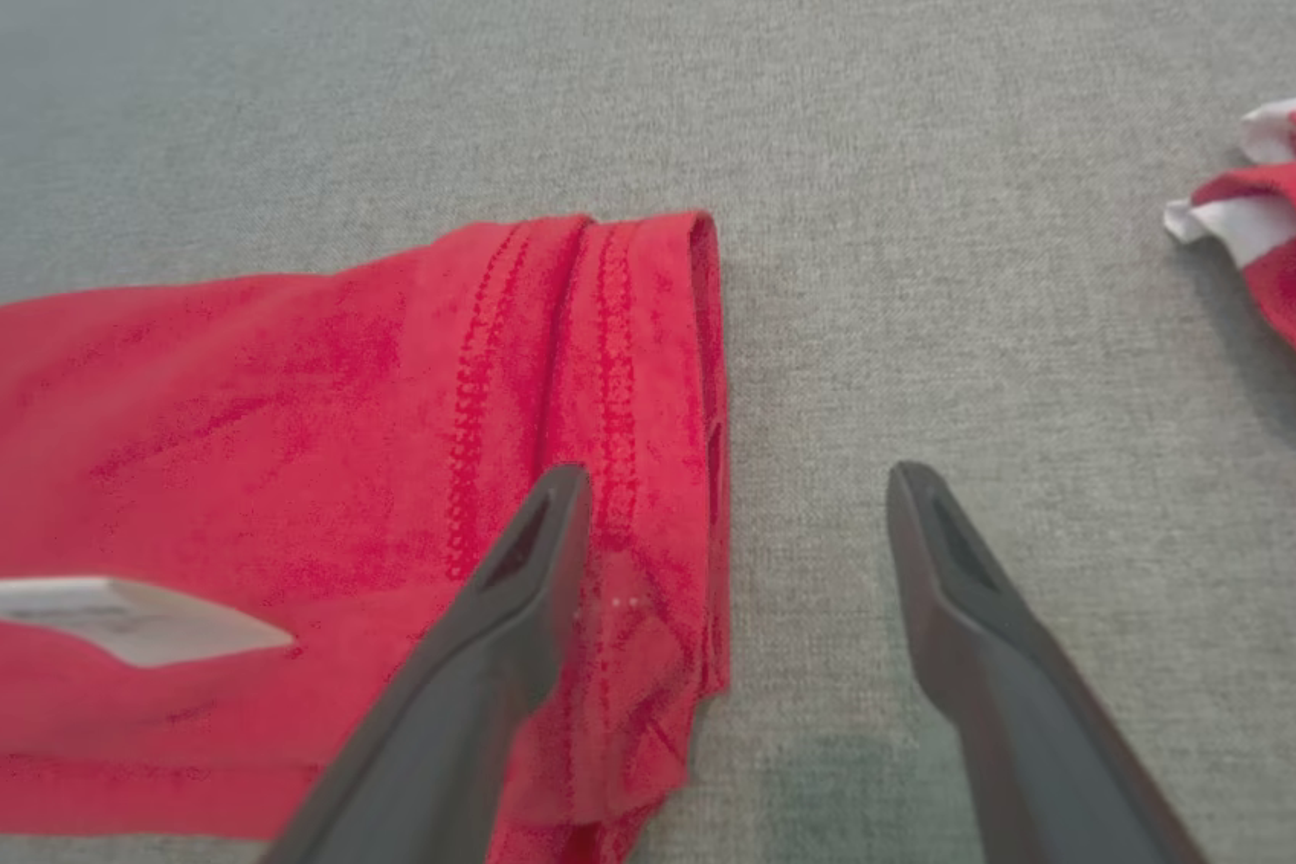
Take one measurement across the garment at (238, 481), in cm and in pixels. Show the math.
Real size ≈ 10.8 cm
Edges: (238, 278), (238, 837)
Size in pixels = 837 - 278 = 559 px
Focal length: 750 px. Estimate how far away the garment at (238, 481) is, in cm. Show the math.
Distance from the camera = focal length × real size / size in pixels = 750 × 10.8 / 559 = 14.5 cm
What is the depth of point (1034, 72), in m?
0.166
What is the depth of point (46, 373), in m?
0.160
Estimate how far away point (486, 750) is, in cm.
7.1
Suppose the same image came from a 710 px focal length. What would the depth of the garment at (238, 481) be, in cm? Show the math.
Distance from the camera = focal length × real size / size in pixels = 710 × 10.8 / 559 = 13.7 cm
